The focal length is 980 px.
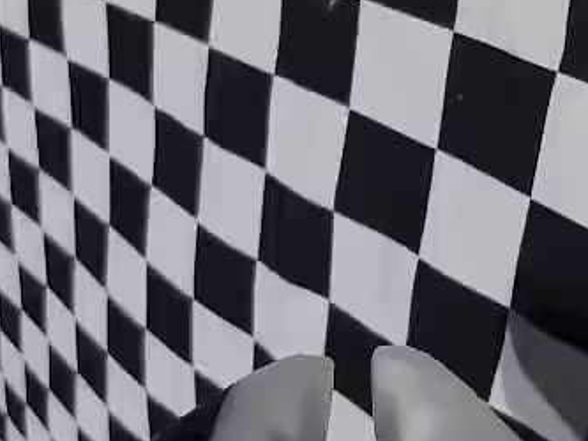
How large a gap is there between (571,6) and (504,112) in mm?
21

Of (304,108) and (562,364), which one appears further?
(304,108)

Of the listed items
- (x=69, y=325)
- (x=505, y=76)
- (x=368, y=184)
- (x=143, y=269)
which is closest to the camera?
(x=505, y=76)

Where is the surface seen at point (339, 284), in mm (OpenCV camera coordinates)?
(9, 12, 184)

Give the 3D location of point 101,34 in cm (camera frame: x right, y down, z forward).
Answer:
(-4.7, -4.5, 22.9)

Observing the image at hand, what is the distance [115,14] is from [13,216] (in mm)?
106

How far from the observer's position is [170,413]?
25.1 cm

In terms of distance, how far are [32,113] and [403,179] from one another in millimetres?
144

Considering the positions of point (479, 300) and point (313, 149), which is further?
point (313, 149)

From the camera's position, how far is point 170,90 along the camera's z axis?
21.1 centimetres

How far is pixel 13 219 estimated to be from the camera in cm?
30.4

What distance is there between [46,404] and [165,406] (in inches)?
3.50

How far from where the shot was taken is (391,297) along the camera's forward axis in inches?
6.87

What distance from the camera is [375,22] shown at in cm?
16.0

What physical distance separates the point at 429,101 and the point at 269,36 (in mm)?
40

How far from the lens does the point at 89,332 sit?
27.8 centimetres

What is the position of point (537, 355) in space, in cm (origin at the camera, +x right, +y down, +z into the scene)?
(3.9, 2.2, 15.1)

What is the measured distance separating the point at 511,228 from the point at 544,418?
0.033 m

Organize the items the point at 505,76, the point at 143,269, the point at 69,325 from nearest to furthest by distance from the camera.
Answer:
the point at 505,76, the point at 143,269, the point at 69,325

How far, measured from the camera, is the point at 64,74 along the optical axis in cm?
24.9

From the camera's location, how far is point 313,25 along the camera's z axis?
0.171m

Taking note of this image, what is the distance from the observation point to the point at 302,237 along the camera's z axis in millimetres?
189
